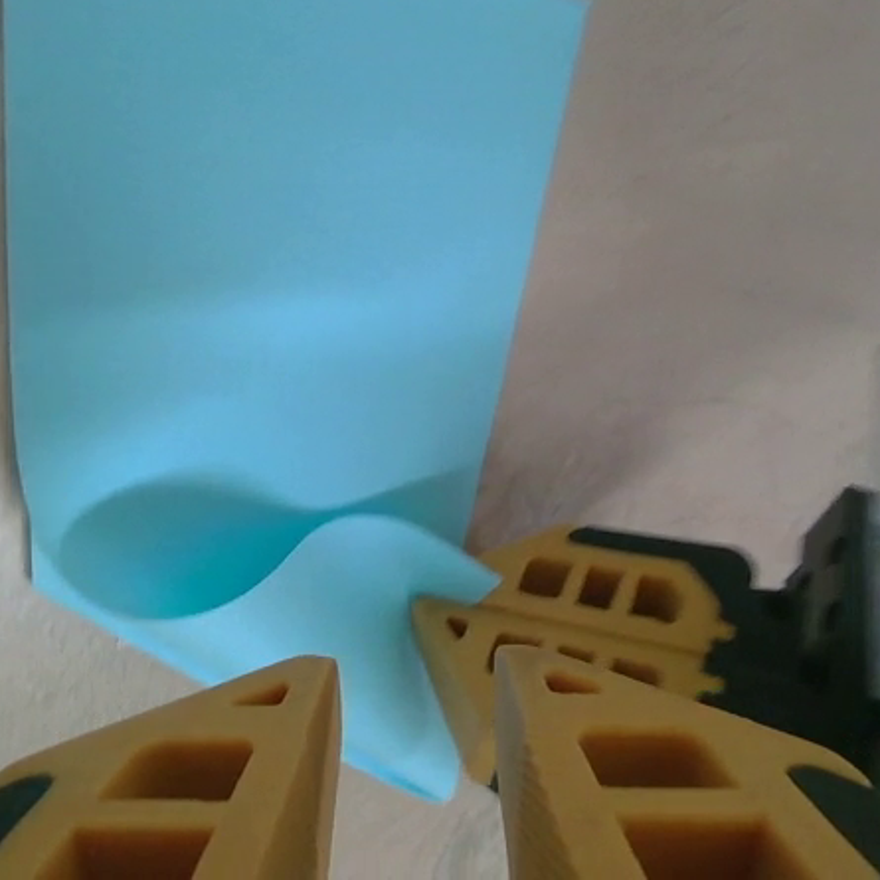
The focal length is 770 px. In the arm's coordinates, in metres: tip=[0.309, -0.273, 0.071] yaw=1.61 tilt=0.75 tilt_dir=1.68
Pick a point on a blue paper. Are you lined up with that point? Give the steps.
Blue paper: pixel (281, 137)
Spot straight below the gripper: (193, 510)
Offset right in the image ≈ 0.020 m
Offset up in the image ≈ 0.059 m
Image right, in the arm's axes = (cos(yaw), sin(yaw)) = (cos(1.61), sin(1.61)) = (-0.039, 0.999)
Image up, in the arm's axes = (-sin(yaw), cos(yaw)) = (-0.999, -0.039)
Move = offset right × image right + offset up × image up = 0.020 × (-0.039, 0.999) + 0.059 × (-0.999, -0.039) = (-0.060, 0.018) m
New position = tip + move = (0.309, -0.273) + (-0.060, 0.018) = (0.249, -0.255) m
Distance to move = √((-0.060)² + 0.018²) = 0.063 m
Lined up (within 0.02 m)? 0.063 ≥ 0.02, so no
